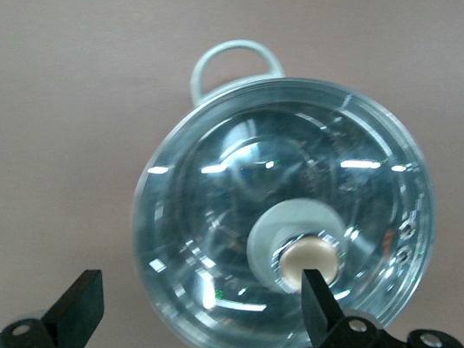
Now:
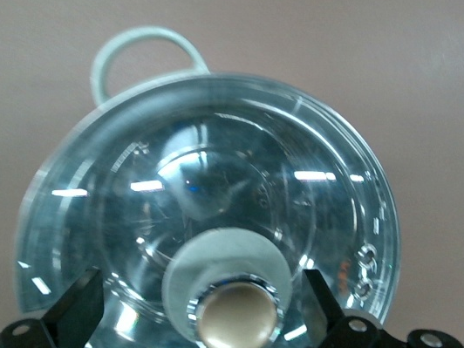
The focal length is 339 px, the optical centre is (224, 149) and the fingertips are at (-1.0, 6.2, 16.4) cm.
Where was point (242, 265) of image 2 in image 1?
[311, 225]
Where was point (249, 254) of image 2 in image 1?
[316, 217]
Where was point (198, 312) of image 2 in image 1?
[281, 258]
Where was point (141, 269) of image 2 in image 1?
[210, 241]
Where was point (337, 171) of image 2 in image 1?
[381, 161]
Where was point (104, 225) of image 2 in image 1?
[181, 204]
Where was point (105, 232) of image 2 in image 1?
[183, 210]
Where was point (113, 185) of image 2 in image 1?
[189, 169]
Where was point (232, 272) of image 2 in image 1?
[304, 230]
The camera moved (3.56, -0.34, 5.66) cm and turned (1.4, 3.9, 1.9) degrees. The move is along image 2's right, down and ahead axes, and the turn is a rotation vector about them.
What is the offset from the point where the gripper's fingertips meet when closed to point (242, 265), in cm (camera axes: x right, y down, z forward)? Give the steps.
In image 1: (311, 225)
Lens distortion: small
Without the rotation = (311, 225) rotated by (-1.4, -3.9, -1.9) degrees = (290, 230)
Parallax in x = 290 - 242 = 48 px
Pixels from centre = 290 - 224 = 66 px
Depth = (focal length · move right - pixels from centre · move ahead) / parallax = (339 · 3.56 - 66 · 5.66) / 48 = (1206.84 - 373.56) / 48 = 833.28 / 48 = 17.4 cm
Right of the camera = (x - centre x) · depth / focal length = (242 - 224) · 17.4 / 339 = 0.9 cm
Down from the camera = (y - centre y) · depth / focal length = (265 - 149) · 17.4 / 339 = 6.0 cm
From the fingertips = (right, down, depth) - fingertips = (0.9, 6.0, 17.4) - (-1.0, 6.2, 16.4) = (1.9, -0.2, 1.0) cm
Between the fingers? maybe
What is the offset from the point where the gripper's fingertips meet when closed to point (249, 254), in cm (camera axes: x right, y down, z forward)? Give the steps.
In image 1: (316, 217)
Lens distortion: small
Without the rotation = (316, 217) rotated by (-1.4, -3.9, -1.9) degrees = (294, 222)
Parallax in x = 294 - 249 = 45 px
Pixels from centre = 294 - 224 = 70 px
Depth = (focal length · move right - pixels from centre · move ahead) / parallax = (339 · 3.56 - 70 · 5.66) / 45 = (1206.84 - 396.2) / 45 = 810.64 / 45 = 18.0 cm
Right of the camera = (x - centre x) · depth / focal length = (249 - 224) · 18.0 / 339 = 1.3 cm
Down from the camera = (y - centre y) · depth / focal length = (254 - 149) · 18.0 / 339 = 5.6 cm
From the fingertips = (right, down, depth) - fingertips = (1.3, 5.6, 18.0) - (-1.0, 6.2, 16.4) = (2.3, -0.6, 1.6) cm
Between the fingers? no
